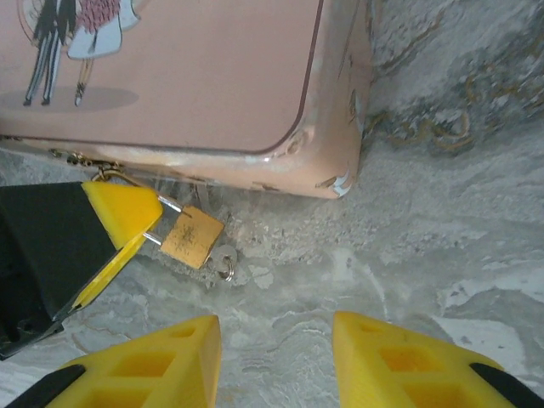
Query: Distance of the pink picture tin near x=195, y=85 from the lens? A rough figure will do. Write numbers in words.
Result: Twelve centimetres
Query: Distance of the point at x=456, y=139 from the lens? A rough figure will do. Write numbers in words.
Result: Sixteen centimetres
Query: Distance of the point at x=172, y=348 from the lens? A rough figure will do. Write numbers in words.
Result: Seven centimetres
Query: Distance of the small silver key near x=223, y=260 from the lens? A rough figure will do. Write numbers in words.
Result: Twenty centimetres
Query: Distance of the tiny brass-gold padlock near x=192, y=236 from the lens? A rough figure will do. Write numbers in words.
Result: Eighteen centimetres
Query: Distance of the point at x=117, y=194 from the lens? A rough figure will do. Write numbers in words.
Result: Fifteen centimetres
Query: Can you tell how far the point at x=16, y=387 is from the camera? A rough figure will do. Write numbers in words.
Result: Twenty-six centimetres
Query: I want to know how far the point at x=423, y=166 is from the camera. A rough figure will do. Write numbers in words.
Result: Sixteen centimetres
